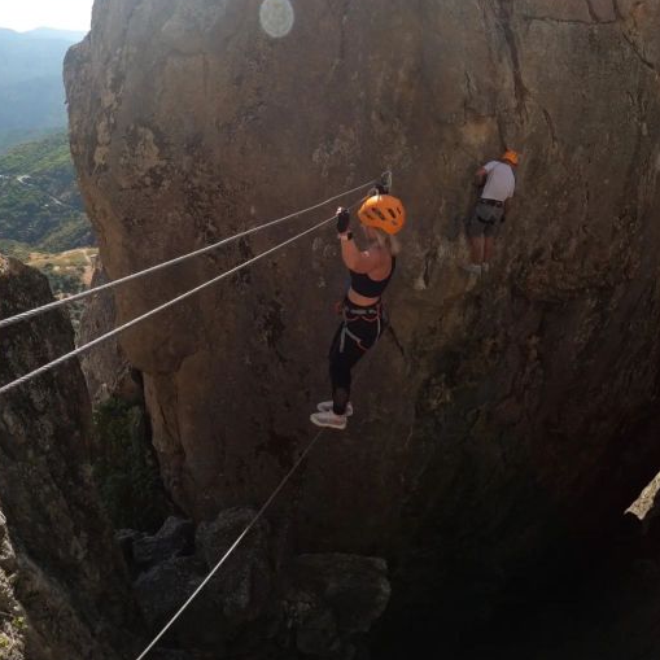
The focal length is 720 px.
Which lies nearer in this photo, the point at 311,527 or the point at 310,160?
the point at 310,160

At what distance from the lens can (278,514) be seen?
9535 mm

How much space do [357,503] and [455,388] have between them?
1988 millimetres

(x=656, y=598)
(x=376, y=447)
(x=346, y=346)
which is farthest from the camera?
(x=656, y=598)

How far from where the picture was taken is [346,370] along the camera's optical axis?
7.66m

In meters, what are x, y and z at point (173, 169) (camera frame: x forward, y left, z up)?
(8.49, 1.88, 1.93)

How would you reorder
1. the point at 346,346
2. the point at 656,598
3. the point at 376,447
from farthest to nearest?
the point at 656,598 > the point at 376,447 > the point at 346,346

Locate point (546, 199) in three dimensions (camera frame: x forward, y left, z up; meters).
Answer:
(8.69, -2.59, 1.57)

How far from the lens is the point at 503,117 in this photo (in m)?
7.83

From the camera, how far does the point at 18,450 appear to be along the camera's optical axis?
5816 millimetres

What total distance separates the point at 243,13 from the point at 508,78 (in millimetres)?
3047

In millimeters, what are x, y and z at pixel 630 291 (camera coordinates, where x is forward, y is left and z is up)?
(10371, -4244, 556)

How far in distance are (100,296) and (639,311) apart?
9673mm

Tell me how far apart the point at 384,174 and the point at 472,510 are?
5.61 meters

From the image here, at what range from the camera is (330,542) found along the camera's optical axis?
9.79 m

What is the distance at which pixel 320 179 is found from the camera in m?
8.09

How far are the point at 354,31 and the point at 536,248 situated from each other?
3.44 m

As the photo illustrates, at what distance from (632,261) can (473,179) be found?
3444mm

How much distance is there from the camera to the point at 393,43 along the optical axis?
757 centimetres

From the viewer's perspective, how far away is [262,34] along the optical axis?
7988 millimetres

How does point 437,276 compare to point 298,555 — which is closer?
point 437,276

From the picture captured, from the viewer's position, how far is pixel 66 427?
660 centimetres

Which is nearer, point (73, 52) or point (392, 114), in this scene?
point (392, 114)
